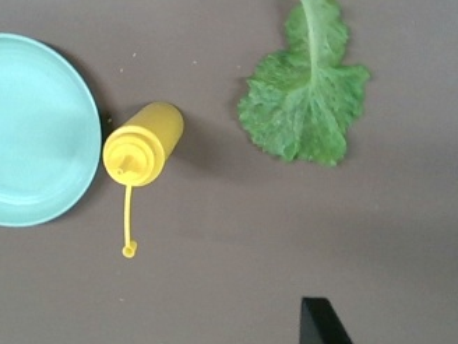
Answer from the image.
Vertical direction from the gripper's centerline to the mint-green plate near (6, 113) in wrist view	Up
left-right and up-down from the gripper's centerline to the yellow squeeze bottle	0.018 m to the left, 0.008 m up
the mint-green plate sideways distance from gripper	0.168 m to the left
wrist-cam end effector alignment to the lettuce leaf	0.124 m to the right, 0.022 m up
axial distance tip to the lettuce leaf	0.352 m
